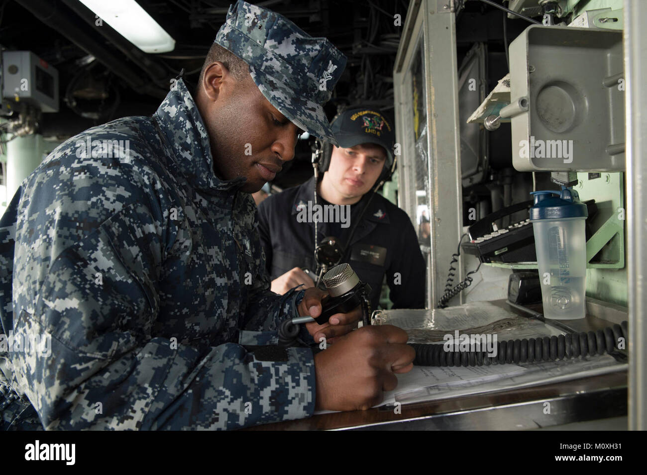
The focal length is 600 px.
What's the z-distance of the black telephone handset located at (332, 303) from the camera?
(1) 180 cm
(2) 89 cm
=> 2
What's your best estimate of how long the plastic shaker bottle is?
(1) 44 cm
(2) 10 cm
(3) 5 cm
(4) 21 cm
=> 4
how long the blue bottle lid is?
(1) 4 cm
(2) 8 cm
=> 2
